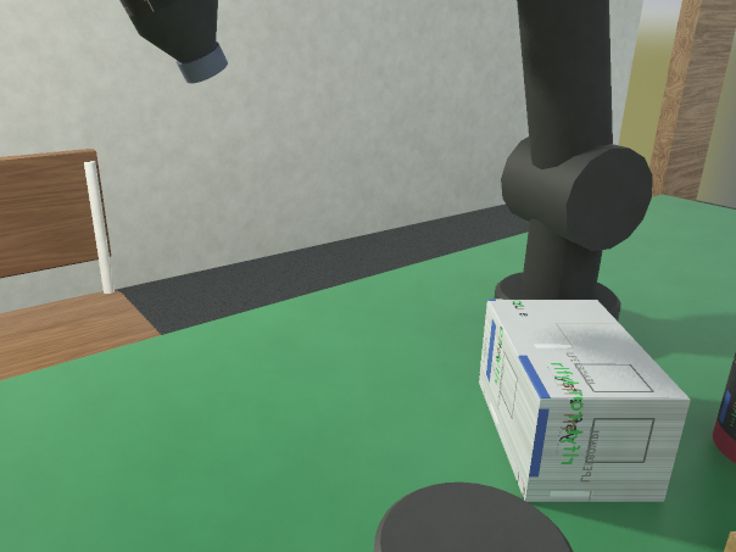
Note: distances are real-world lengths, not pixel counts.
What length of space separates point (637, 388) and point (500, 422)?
0.329 feet

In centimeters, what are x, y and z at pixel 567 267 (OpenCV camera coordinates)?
(16.8, -0.7, 52.5)

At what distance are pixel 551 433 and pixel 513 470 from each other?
2.15 inches

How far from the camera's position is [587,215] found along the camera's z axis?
0.49m

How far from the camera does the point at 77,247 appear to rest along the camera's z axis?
1.59 m

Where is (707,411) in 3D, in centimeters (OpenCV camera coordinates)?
(24.7, 9.9, 45.5)

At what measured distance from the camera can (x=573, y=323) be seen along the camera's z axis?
42.1cm

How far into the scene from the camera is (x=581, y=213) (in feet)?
1.60

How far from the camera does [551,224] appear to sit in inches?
20.09

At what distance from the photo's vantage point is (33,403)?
440mm

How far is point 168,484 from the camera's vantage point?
0.37 meters

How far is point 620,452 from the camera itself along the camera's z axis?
35.0 cm

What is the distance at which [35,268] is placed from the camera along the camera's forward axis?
154.5cm

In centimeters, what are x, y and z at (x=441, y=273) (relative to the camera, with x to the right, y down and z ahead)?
(8.3, -0.3, 69.7)
